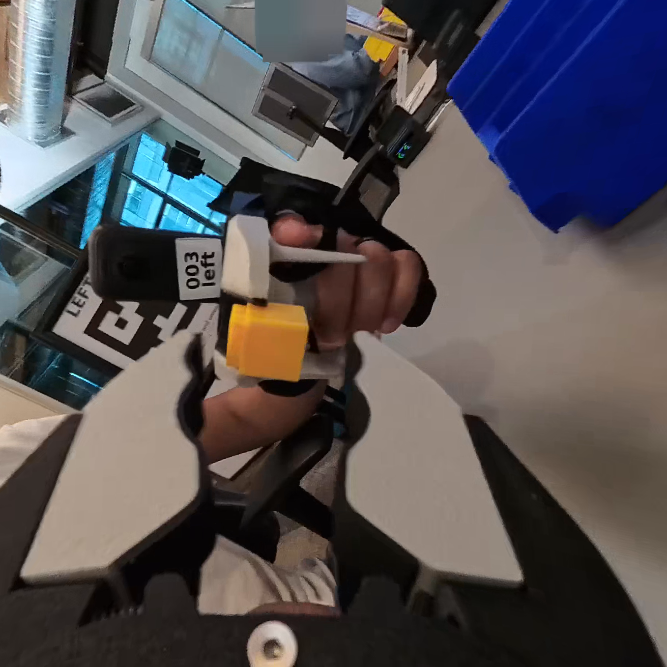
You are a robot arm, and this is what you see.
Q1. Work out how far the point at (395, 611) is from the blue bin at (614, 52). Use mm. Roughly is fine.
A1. 281

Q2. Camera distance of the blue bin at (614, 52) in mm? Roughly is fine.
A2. 236

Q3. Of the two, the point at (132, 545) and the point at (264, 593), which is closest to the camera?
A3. point at (132, 545)

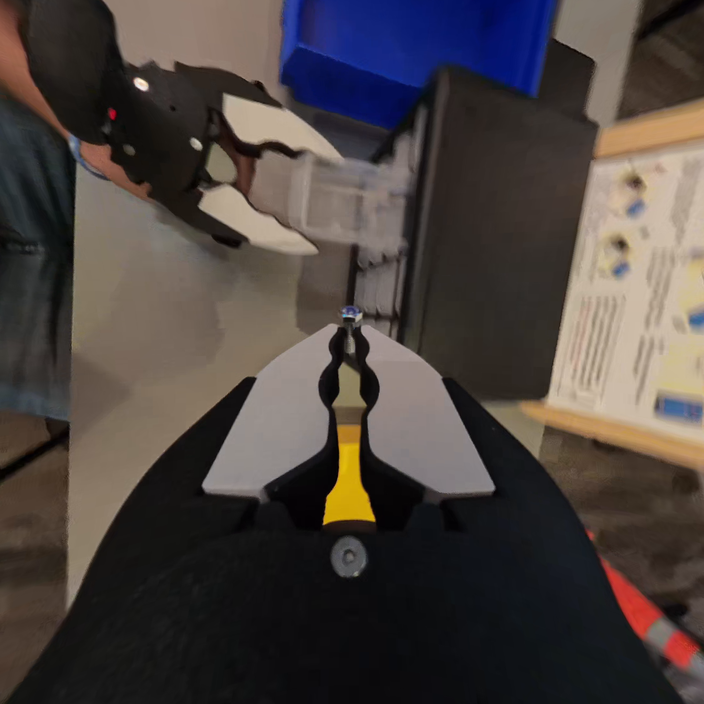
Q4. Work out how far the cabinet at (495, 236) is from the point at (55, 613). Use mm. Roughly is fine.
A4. 1696

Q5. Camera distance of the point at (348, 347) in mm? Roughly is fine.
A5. 146

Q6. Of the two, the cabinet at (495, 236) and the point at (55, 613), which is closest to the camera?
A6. cabinet at (495, 236)

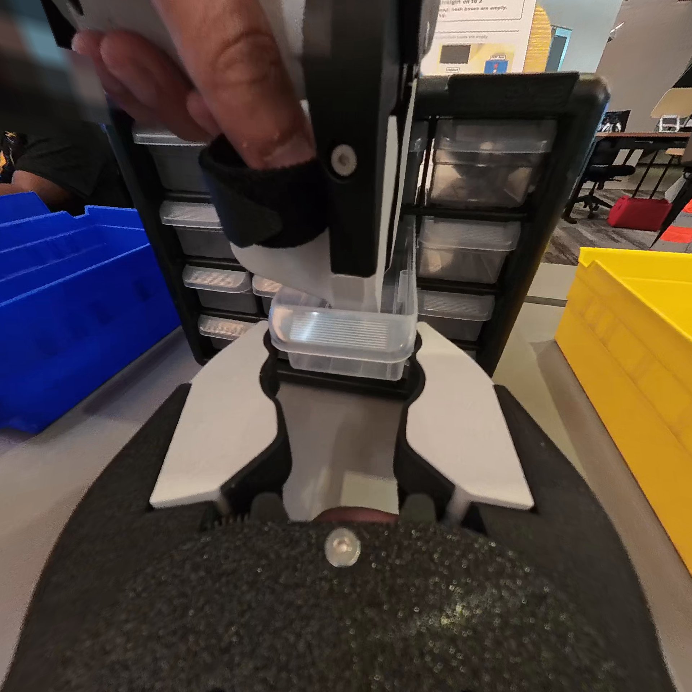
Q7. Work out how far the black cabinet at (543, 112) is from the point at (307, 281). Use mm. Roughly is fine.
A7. 130

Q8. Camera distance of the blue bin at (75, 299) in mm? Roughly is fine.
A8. 229

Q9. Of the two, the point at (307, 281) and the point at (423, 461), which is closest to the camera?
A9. point at (423, 461)

